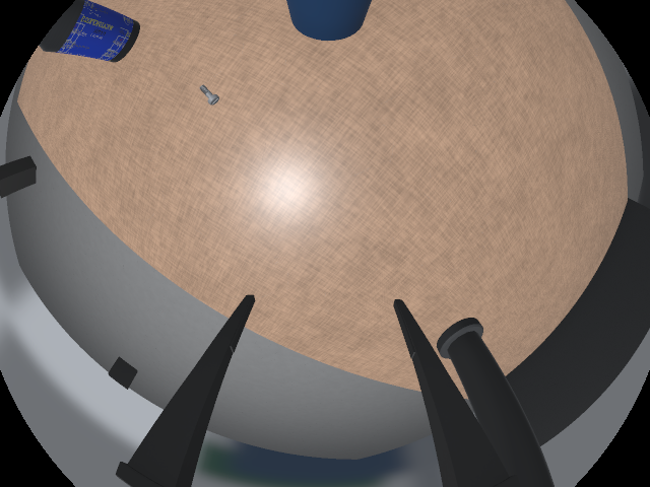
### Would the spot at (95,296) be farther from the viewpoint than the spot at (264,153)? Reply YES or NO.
YES

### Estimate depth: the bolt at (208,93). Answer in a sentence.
Relative to the camera, the bolt at (208,93) sits at a depth of 15.3 centimetres.

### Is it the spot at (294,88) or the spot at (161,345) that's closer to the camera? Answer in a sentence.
Checking the spot at (294,88) against the spot at (161,345), the one with less depth is the spot at (294,88).

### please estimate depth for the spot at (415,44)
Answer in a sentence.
The z-distance from the camera to the spot at (415,44) is 14.0 centimetres.

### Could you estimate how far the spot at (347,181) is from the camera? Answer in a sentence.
Seen from the camera, the spot at (347,181) lies at a depth of 20.3 centimetres.

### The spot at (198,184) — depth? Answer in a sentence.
Along the camera's viewing axis, the spot at (198,184) is 19.9 centimetres out.

